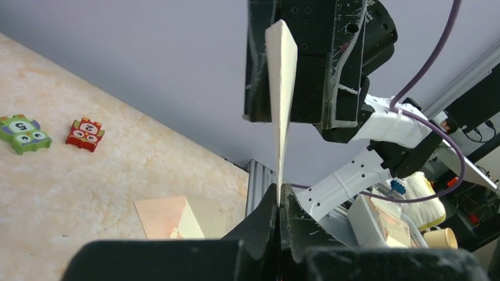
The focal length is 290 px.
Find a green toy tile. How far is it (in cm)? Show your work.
Pixel: (19, 131)
Endpoints: (11, 146), (34, 120)
Span in pixels = √((34 − 11)² + (146 − 120)²) = 35 px
Physical span ≈ 5.8 cm
Depth = focal length × physical span ÷ span in pixels = 290 × 5.8 ÷ 35 = 48.1 cm
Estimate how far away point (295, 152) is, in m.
0.891
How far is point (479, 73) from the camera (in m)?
0.736
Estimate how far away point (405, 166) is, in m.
0.515
